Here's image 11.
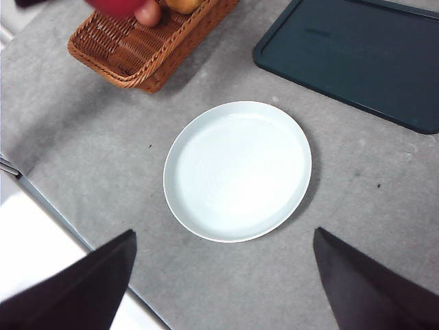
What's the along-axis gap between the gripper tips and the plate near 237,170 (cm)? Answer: Looks like 25.3 cm.
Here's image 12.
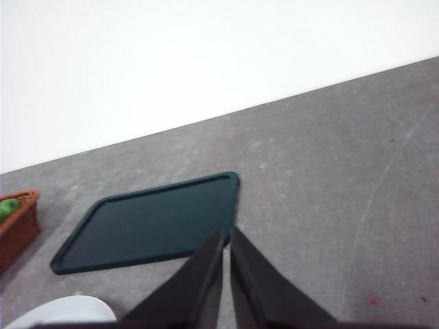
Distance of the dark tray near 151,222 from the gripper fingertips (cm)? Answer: I'd put it at 34.6 cm.
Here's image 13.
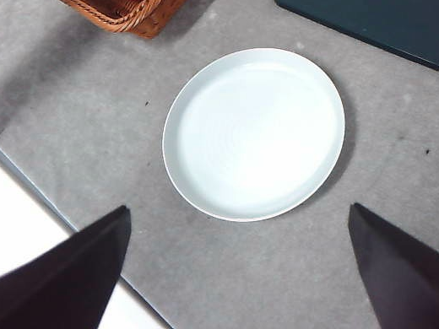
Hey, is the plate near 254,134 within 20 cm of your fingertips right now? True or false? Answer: False
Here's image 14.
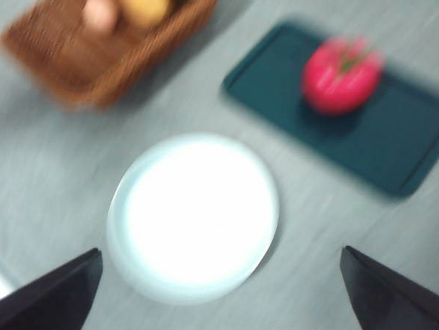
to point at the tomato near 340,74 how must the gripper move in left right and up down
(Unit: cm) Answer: 12.8 cm to the right and 4.5 cm up, roughly.
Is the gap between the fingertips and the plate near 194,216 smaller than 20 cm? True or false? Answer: False
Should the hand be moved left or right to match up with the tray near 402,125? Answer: Easy: right.
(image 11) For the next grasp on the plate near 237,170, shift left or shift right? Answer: Looks like right.
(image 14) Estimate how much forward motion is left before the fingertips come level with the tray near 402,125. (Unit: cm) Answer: Around 28.4 cm forward.
